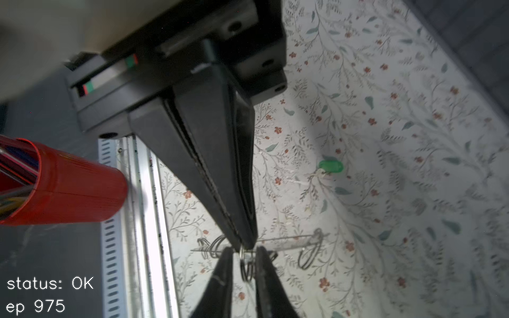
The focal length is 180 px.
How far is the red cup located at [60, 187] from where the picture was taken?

0.250 meters

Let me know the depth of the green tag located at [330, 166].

0.361 meters

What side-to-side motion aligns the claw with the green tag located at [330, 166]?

0.176 meters to the right

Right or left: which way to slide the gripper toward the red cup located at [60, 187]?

Left

